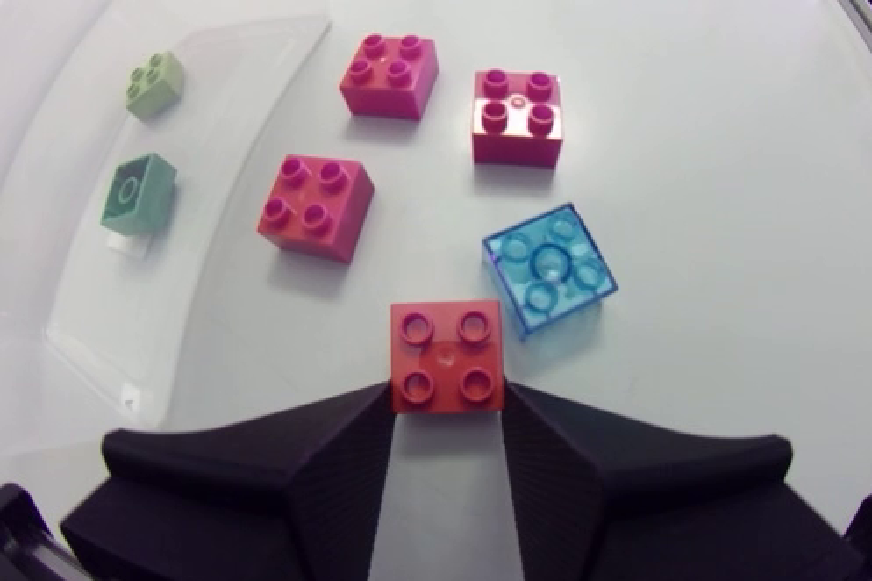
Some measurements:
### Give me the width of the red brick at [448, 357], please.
Approximately 3.0 centimetres

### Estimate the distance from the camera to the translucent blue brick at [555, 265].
Approximately 11.5 centimetres

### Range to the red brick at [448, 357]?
Approximately 10.6 centimetres

